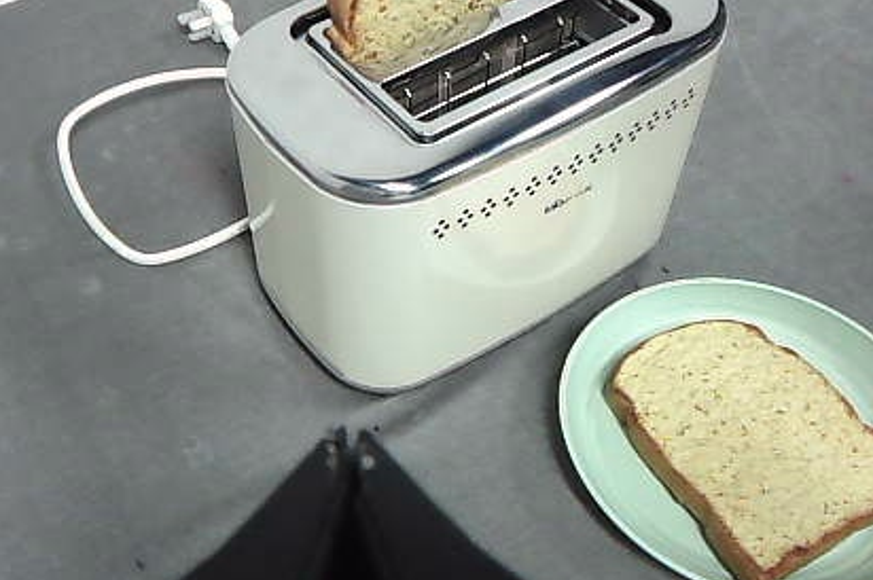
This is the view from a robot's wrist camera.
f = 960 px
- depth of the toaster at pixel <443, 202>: 43.3 centimetres
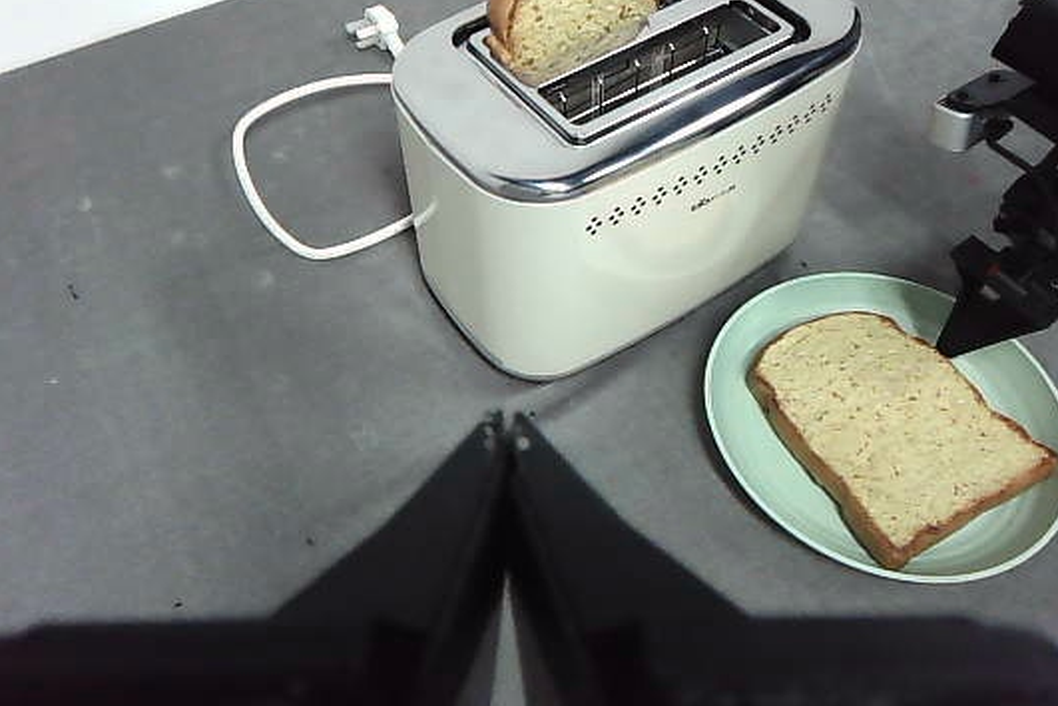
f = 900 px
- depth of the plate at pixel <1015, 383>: 53.5 centimetres
